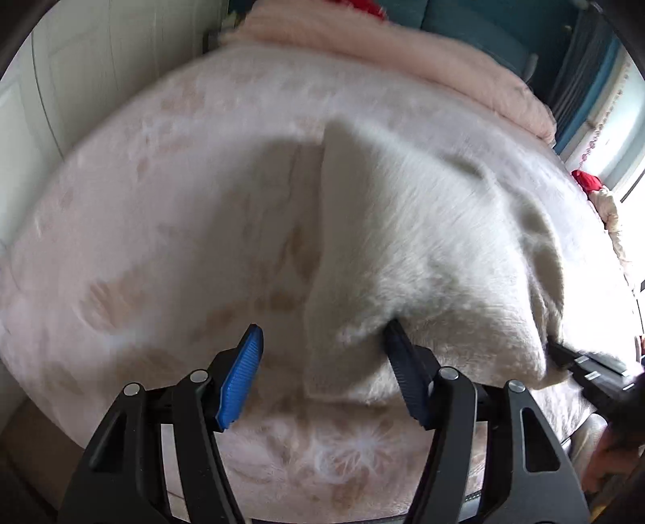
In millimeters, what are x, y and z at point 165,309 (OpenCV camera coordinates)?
(-106, 32, 144)

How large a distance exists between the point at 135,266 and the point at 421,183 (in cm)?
22.1

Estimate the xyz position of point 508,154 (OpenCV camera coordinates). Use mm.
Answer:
(487, -281, 466)

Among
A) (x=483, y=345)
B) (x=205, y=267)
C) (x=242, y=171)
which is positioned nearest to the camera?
(x=483, y=345)

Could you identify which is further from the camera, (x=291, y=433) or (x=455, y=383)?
(x=291, y=433)

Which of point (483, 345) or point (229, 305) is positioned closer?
point (483, 345)

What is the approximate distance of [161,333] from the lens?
0.135m

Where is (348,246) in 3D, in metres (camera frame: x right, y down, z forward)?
(0.015, -0.009, 0.136)

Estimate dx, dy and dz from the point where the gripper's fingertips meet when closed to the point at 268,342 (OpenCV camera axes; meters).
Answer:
(-0.034, 0.016, 0.020)

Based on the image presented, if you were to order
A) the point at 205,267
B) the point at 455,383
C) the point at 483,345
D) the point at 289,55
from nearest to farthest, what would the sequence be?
1. the point at 455,383
2. the point at 483,345
3. the point at 205,267
4. the point at 289,55

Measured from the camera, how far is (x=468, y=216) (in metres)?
0.160

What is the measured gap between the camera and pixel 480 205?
17.5 centimetres

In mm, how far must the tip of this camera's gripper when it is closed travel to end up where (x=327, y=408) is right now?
55

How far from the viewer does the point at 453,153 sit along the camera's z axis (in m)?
0.348

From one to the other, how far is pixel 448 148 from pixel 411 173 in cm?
27.7

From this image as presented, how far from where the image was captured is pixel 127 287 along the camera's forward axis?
143mm

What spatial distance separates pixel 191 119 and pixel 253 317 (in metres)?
0.279

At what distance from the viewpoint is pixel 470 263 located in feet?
0.439

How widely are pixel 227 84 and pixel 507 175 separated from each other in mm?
563

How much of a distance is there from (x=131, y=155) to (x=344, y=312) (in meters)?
0.290

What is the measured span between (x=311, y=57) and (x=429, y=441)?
2.636 ft

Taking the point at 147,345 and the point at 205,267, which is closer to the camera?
the point at 147,345

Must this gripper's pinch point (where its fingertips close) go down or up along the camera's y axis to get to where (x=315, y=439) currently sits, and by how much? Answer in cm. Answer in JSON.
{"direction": "down", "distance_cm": 7.3}

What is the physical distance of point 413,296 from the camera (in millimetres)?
115

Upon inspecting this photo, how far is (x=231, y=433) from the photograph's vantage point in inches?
4.60

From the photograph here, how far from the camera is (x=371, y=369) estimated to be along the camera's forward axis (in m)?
0.118

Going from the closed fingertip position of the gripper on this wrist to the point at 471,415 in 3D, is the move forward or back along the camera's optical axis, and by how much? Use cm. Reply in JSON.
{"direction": "back", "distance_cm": 8.1}
